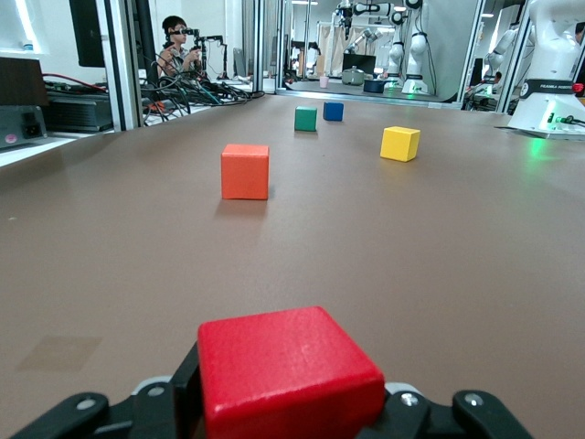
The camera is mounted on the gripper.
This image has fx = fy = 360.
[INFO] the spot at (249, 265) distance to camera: 25.7 cm.
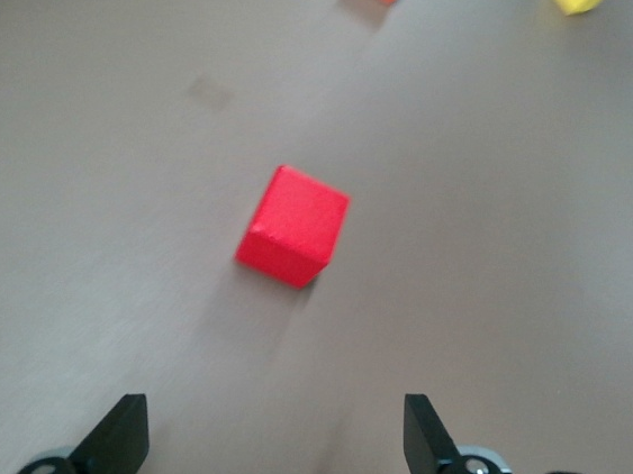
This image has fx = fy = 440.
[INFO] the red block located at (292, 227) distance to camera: 24.5 cm.
